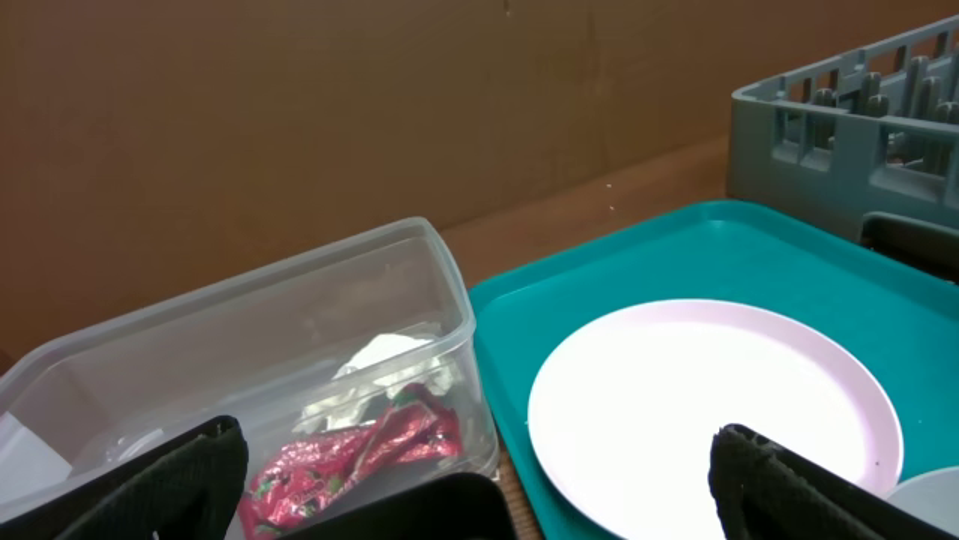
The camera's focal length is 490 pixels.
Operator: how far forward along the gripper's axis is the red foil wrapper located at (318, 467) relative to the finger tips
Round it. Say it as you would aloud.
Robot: Fourteen centimetres
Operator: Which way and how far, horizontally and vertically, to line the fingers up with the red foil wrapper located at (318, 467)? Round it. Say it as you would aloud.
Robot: Left: ten centimetres, down: sixteen centimetres
